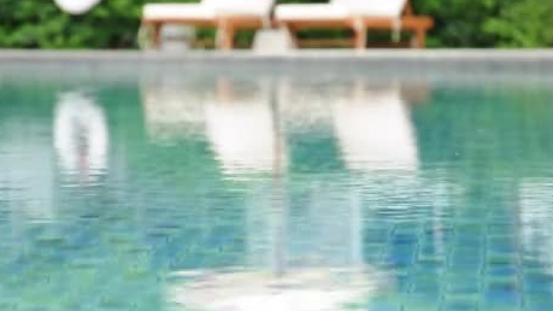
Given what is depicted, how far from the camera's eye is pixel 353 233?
663 centimetres

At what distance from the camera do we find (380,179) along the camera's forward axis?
334 inches

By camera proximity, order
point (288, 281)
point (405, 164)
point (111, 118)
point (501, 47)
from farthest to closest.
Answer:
point (501, 47) → point (111, 118) → point (405, 164) → point (288, 281)

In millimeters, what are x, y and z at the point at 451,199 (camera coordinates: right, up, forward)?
(709, -178, 7687)

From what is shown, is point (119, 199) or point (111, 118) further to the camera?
point (111, 118)

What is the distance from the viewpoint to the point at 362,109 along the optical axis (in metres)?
13.3

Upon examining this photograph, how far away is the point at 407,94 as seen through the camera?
49.0ft

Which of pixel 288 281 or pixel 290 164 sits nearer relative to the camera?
pixel 288 281

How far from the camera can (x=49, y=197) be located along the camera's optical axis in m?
7.84

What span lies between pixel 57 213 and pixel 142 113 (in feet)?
19.6

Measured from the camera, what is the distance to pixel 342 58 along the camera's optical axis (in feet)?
61.6

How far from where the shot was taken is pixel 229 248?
628 centimetres

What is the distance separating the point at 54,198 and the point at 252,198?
0.82 meters

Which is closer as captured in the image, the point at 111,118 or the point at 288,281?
the point at 288,281

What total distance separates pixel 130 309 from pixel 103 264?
85cm

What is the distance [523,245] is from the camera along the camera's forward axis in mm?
6298

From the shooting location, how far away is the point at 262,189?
8.09 metres

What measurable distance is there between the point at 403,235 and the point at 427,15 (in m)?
15.2

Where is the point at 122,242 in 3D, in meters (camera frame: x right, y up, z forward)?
(-0.53, -0.30, 6.45)

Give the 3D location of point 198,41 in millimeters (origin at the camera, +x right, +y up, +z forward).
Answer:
(-904, 1314, 21826)

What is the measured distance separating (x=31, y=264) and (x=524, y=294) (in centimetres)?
160

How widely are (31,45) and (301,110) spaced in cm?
943

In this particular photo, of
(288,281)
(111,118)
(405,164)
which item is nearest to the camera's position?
(288,281)
